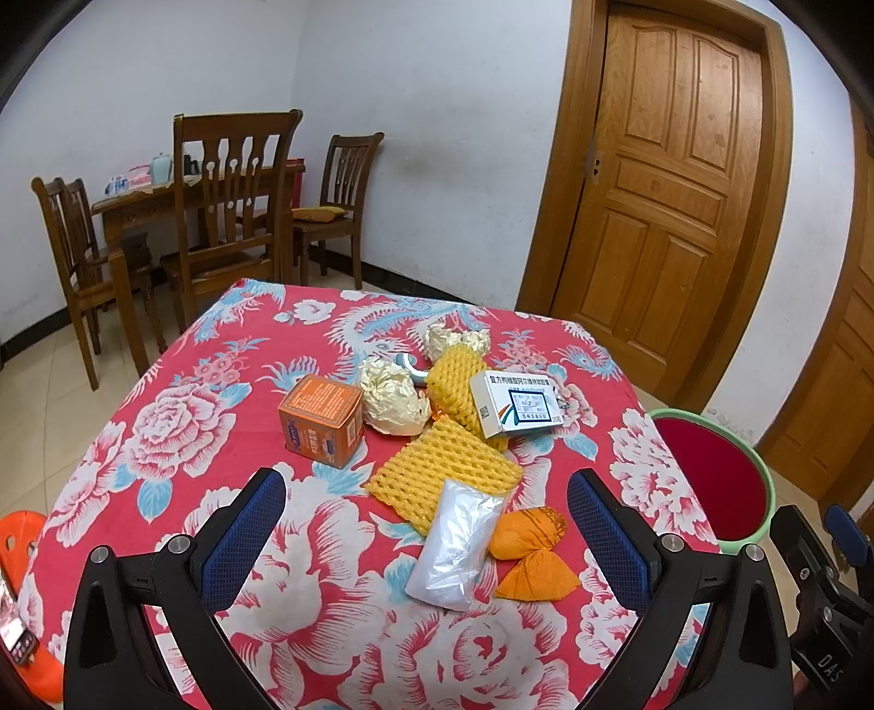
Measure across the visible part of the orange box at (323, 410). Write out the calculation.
True size ≈ 6.0 cm
Edge pixels: (311, 459), (332, 379)
Apparent size = √((332 − 311)² + (459 − 379)²) = 83 px
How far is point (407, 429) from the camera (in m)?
0.252
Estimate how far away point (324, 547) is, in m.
0.180
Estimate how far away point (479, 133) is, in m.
1.233
